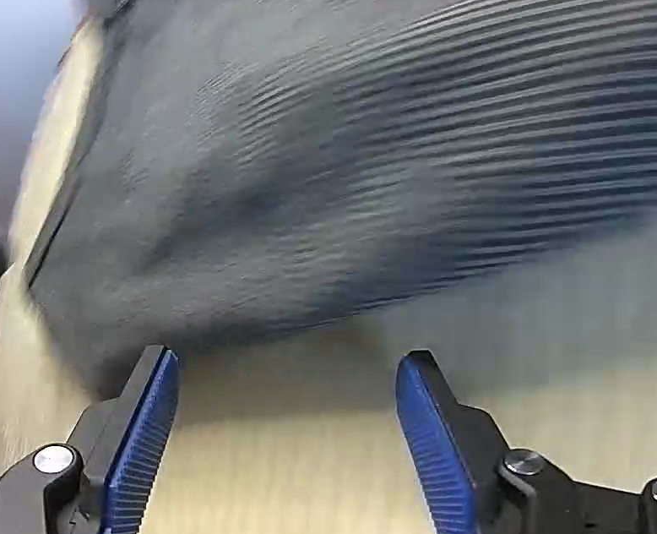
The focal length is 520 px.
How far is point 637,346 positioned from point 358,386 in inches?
3.08

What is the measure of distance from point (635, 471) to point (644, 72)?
0.082 meters

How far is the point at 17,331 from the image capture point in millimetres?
376

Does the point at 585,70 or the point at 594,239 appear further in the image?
the point at 594,239

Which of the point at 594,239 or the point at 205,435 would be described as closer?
the point at 594,239

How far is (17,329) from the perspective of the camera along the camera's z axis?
379 millimetres

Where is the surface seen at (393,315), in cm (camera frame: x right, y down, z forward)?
(1.8, 1.4, 14.8)

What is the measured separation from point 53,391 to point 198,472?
16.0 centimetres

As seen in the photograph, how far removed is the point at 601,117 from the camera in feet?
0.298

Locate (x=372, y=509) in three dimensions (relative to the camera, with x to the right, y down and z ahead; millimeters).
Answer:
(13, 67, 134)

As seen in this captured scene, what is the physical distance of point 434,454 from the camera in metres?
0.092

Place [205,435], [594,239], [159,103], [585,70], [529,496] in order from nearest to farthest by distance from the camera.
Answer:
[529,496], [585,70], [594,239], [205,435], [159,103]

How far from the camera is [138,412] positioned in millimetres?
96

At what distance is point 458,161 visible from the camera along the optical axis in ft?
0.365

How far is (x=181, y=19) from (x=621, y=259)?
0.829 ft

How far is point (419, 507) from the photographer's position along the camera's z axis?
126 mm

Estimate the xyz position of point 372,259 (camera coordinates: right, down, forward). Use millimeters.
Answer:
(10, -2, 123)

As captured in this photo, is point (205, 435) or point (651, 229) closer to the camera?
point (651, 229)

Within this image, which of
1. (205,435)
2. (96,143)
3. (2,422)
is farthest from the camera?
(2,422)

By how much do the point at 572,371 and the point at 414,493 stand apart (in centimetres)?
5.1

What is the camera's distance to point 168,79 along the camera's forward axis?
0.803 ft

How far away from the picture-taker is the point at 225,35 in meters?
0.219

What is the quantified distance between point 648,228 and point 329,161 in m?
0.083
